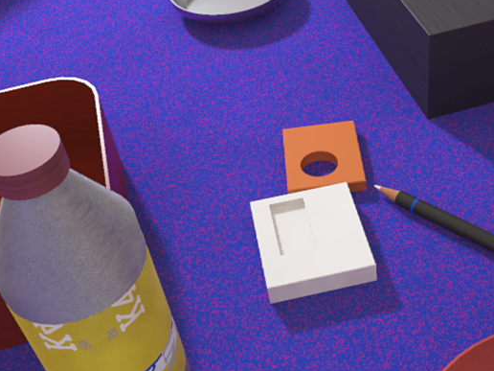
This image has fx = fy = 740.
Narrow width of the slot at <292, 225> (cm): 2.2
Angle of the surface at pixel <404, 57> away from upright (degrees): 0
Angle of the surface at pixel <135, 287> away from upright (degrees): 1
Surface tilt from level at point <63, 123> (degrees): 90
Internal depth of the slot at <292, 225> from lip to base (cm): 0.4
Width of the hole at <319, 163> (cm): 2.6
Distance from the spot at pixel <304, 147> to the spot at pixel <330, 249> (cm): 10.2
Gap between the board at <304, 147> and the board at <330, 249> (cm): 0.4
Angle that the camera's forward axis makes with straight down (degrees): 47
